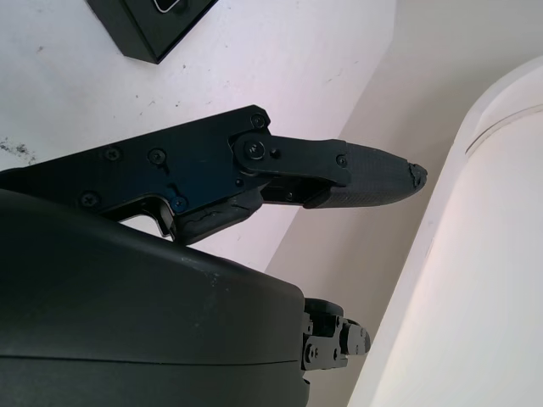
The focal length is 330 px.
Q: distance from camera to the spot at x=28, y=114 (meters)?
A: 0.202 meters
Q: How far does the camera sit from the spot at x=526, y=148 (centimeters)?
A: 65.2 centimeters
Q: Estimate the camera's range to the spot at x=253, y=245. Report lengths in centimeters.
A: 55.9 centimeters
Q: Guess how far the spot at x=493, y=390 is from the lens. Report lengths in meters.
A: 0.517 meters
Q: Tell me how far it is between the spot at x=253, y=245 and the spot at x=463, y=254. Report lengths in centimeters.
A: 38.0 centimeters
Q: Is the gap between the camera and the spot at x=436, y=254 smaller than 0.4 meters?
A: Nope
